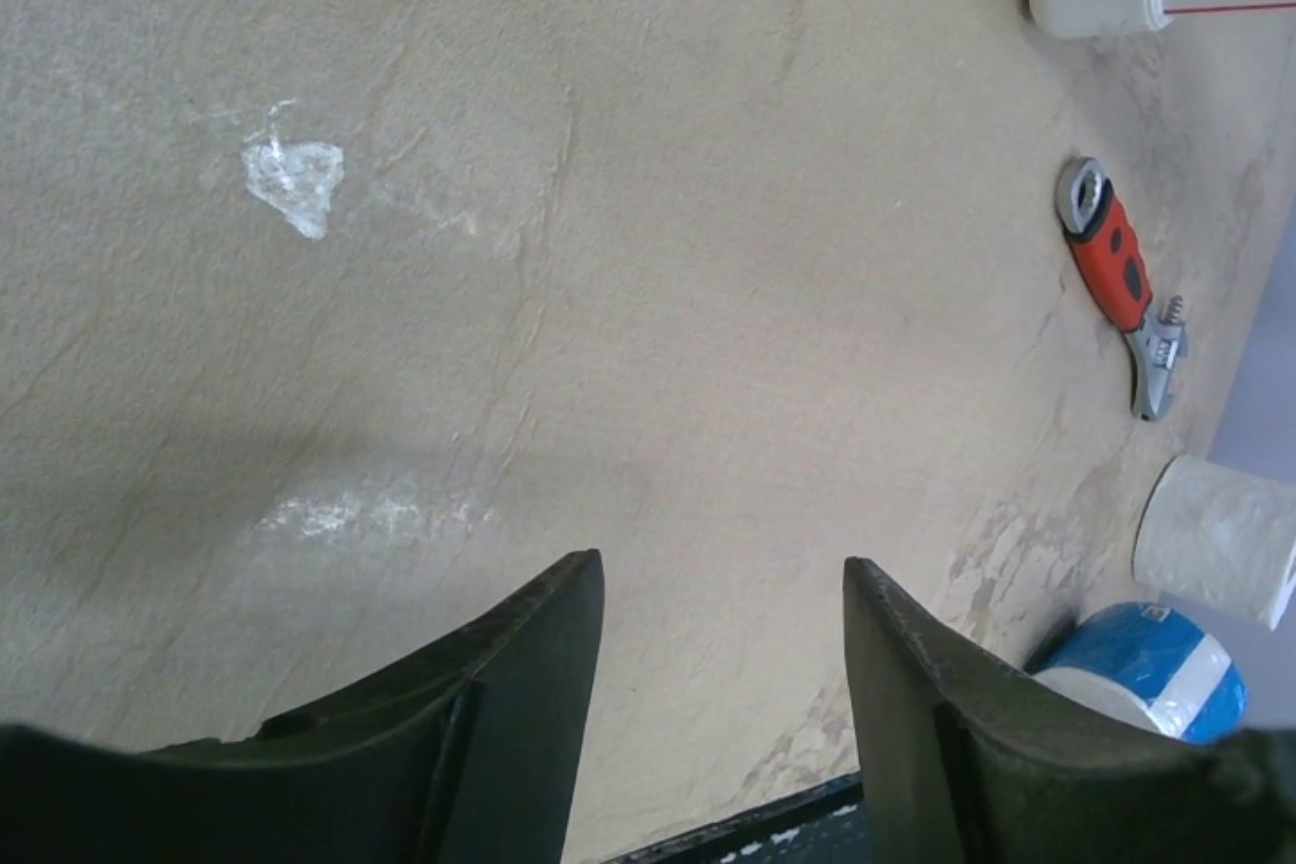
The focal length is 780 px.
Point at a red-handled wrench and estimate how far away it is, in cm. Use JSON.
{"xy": [1102, 242], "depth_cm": 37.8}
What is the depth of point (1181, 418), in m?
0.619
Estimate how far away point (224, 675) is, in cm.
15.5
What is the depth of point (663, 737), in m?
0.261
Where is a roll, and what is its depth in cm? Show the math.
Pixel: (1230, 522)
Edges: (1203, 604), (1246, 474)
Size in the image = √((1246 − 1203)² + (604 − 474)²) = 137 px
Actual size ≈ 10.4 cm
Distance from the camera = focal length × actual size / size in the image = 780 × 10.4 / 137 = 59.2 cm
